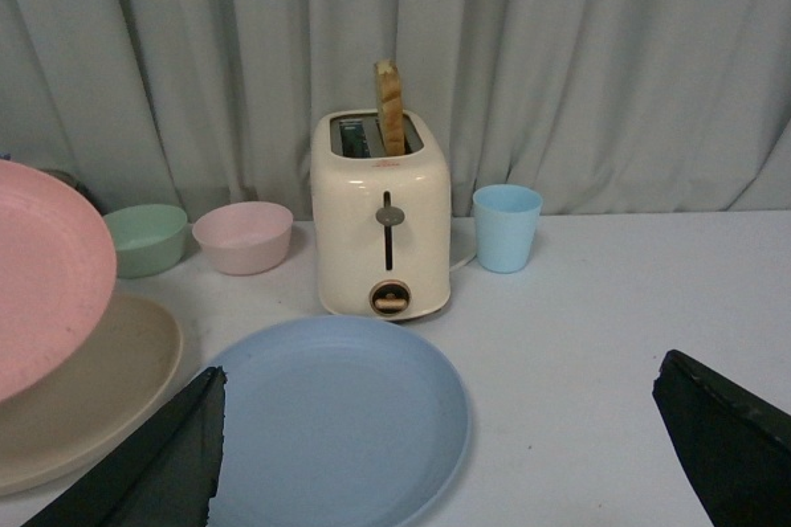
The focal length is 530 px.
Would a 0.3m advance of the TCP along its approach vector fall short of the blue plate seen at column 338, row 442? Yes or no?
no
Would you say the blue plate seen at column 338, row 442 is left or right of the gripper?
left
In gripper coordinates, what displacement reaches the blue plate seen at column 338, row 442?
0.038m to the left; 0.264m down; 0.204m forward
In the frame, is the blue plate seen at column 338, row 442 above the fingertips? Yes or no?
no
